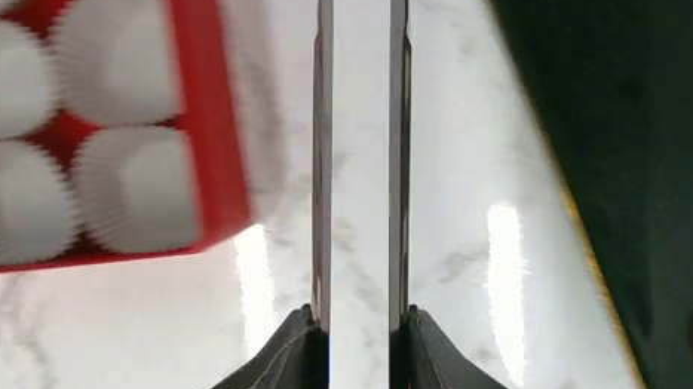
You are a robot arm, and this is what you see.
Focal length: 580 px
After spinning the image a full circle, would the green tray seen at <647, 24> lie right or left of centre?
Right.

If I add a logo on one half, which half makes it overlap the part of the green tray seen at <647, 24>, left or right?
Right.

